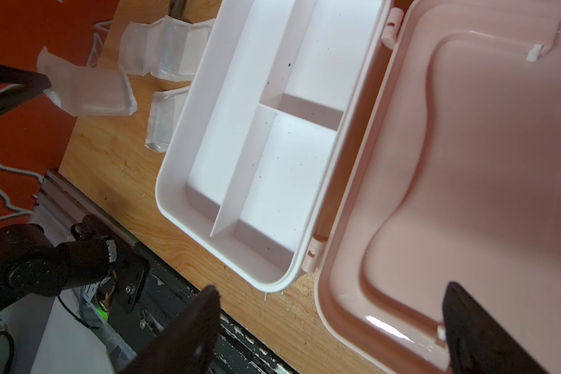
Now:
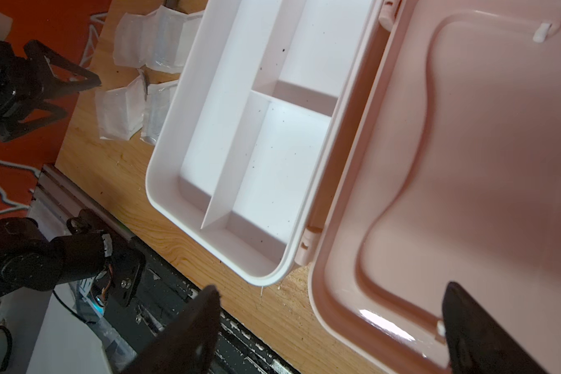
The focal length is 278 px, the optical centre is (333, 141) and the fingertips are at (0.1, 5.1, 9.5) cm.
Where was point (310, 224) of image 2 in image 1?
[317, 233]
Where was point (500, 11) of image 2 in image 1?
[496, 32]
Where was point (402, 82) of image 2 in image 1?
[404, 95]
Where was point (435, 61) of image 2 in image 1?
[435, 76]
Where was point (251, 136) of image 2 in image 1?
[258, 147]
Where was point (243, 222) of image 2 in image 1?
[251, 231]
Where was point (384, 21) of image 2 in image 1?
[387, 41]
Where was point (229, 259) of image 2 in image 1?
[237, 266]
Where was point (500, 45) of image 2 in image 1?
[496, 63]
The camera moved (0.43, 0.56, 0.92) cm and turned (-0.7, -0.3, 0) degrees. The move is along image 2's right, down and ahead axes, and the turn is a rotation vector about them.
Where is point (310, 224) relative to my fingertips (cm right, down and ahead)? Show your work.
In image 1: (317, 233)
Lens distortion: small
With the camera's turn undone = (317, 233) rotated by (0.7, 0.3, 0) degrees = (319, 229)
Parallax in x = 319 - 310 = 9 px, too small to triangulate
Depth by eye ≈ 18.2 cm
Right of the camera ≈ -1.5 cm
Down from the camera ≈ 5.1 cm
Offset = (right, down, depth) - fingertips = (-1.5, 5.1, 18.2) - (0.1, 5.1, 9.5) = (-1.6, 0.0, 8.7) cm
Between the fingers? no
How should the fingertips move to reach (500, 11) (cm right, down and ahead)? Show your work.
In image 1: (496, 32)
Lens distortion: small
With the camera's turn undone = (496, 32) rotated by (0.7, 0.3, 0) degrees = (499, 28)
Parallax in y = 28 - 11 = 17 px
Pixels from centre = 28 - 141 = -113 px
Depth = (focal length * move down - pixels from centre * move ahead) / parallax = (278 * 0.56 - (-113) * 0.92) / 17 = (155.68 - (-103.96)) / 17 = 259.64 / 17 = 15.3 cm
Right of the camera ≈ 9.3 cm
Down from the camera ≈ -6.6 cm
Offset = (right, down, depth) - fingertips = (9.3, -6.6, 15.3) - (0.1, 5.1, 9.5) = (9.2, -11.7, 5.8) cm
Between the fingers? no
